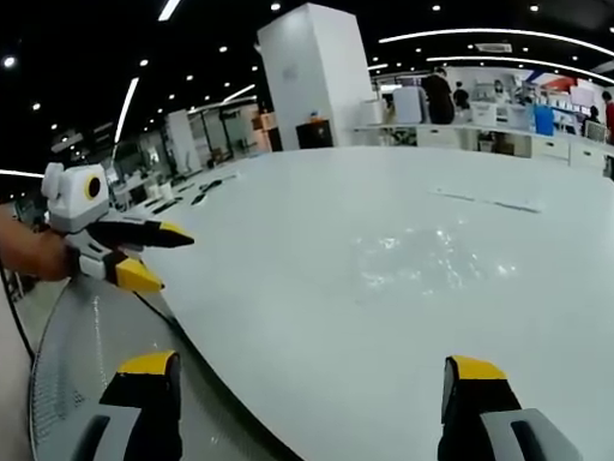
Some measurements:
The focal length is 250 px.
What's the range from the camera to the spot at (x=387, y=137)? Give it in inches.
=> Its depth is about 120.0in.
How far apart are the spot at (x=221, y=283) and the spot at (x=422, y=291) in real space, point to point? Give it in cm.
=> About 30.9cm, straight-line.
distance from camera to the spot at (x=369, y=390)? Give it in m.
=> I'd estimate 0.192m.
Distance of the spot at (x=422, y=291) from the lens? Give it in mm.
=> The spot at (x=422, y=291) sits about 293mm away.
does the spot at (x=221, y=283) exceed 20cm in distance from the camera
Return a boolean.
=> True
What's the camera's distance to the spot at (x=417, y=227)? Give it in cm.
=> 43.8cm or so.
